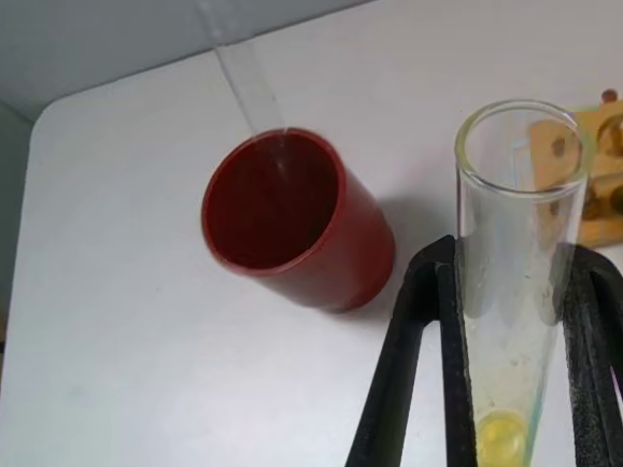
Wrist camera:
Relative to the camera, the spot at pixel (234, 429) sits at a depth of 0.430 m.
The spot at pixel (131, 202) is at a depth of 0.542 m.
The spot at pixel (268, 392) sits 0.430 m from the camera.
